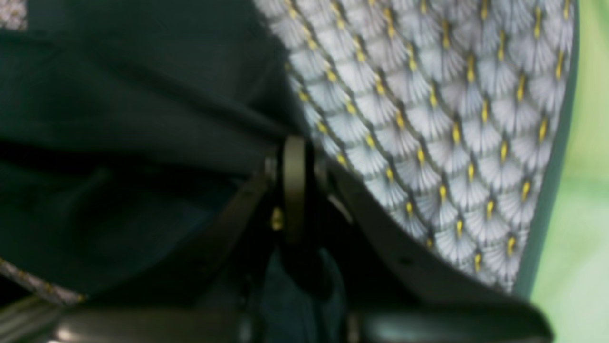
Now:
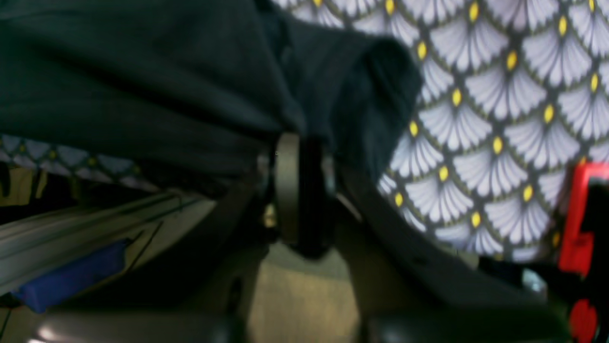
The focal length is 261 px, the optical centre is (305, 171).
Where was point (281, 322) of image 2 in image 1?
out of view
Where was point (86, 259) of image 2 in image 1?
out of view
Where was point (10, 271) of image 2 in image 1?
out of view
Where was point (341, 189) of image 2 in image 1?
on the gripper
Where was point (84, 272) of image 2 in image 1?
out of view
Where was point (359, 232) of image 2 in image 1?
on the gripper
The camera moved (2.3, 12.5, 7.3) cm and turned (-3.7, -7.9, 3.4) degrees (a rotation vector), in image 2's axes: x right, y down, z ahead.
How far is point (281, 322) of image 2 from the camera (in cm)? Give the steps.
In image 1: out of view, so can't triangulate
Depth by eye: about 100.6 cm
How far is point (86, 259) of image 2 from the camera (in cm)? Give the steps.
In image 1: out of view, so can't triangulate
Depth by eye: about 35.3 cm
